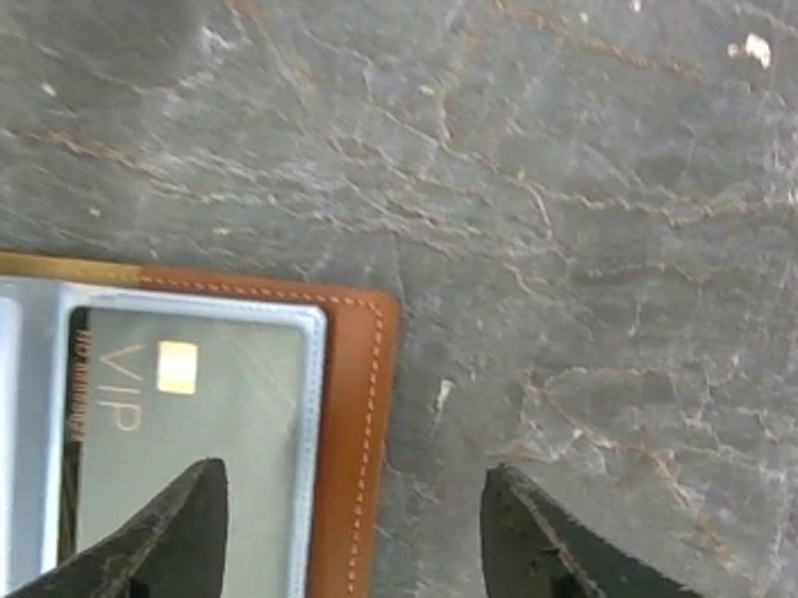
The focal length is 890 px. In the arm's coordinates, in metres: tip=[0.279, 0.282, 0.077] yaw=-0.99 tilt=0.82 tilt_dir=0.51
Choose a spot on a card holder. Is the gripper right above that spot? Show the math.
Card holder: pixel (360, 317)
Where the gripper would land: (332, 434)
Error right in the picture ≈ 0.007 m
Error up in the picture ≈ 0.028 m
Picture right, in the arm's axes = (cos(yaw), sin(yaw)) = (cos(-0.99), sin(-0.99)) = (0.549, -0.836)
Picture up, in the arm's axes = (-sin(yaw), cos(yaw)) = (0.836, 0.549)
Move = error right × picture right + error up × picture up = 0.007 × (0.549, -0.836) + 0.028 × (0.836, 0.549) = (0.027, 0.010) m
New position = tip + move = (0.279, 0.282) + (0.027, 0.010) = (0.306, 0.292) m
Distance to move = √(0.027² + 0.010²) = 0.029 m
Lined up (within 0.02 m)? 0.029 ≥ 0.02, so no
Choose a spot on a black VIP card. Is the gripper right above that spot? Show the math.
Black VIP card: pixel (169, 387)
Where the gripper would land: (332, 434)
Error right in the picture ≈ -0.037 m
Error up in the picture ≈ 0.012 m
Picture right, in the arm's axes = (cos(yaw), sin(yaw)) = (cos(-0.99), sin(-0.99)) = (0.549, -0.836)
Picture up, in the arm's axes = (-sin(yaw), cos(yaw)) = (0.836, 0.549)
Move = error right × picture right + error up × picture up = -0.037 × (0.549, -0.836) + 0.012 × (0.836, 0.549) = (-0.010, 0.038) m
New position = tip + move = (0.279, 0.282) + (-0.010, 0.038) = (0.269, 0.320) m
Distance to move = √((-0.010)² + 0.038²) = 0.039 m
Lined up (within 0.02 m)? 0.039 ≥ 0.02, so no
